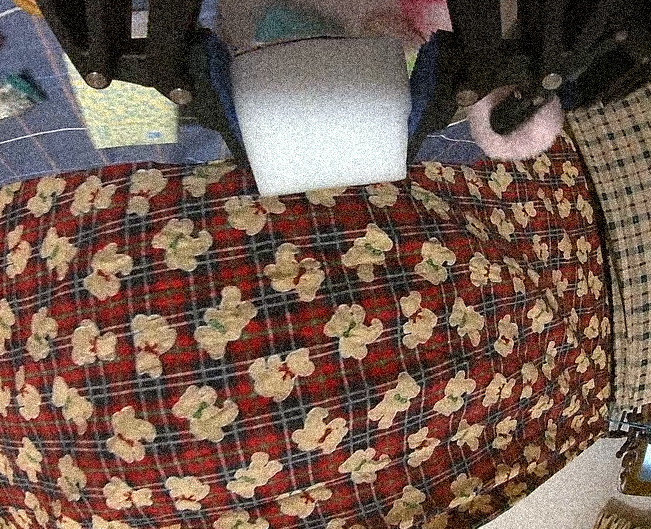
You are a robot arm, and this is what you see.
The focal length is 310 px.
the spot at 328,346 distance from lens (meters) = 0.36
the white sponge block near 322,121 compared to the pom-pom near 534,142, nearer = white sponge block
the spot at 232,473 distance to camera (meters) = 0.30
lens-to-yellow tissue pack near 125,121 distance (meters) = 0.20
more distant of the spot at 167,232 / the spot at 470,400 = spot at 470,400
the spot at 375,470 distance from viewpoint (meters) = 0.37
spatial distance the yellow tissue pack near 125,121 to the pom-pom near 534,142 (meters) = 0.31
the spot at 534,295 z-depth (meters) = 0.48
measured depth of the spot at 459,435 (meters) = 0.41
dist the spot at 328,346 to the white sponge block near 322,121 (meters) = 0.31
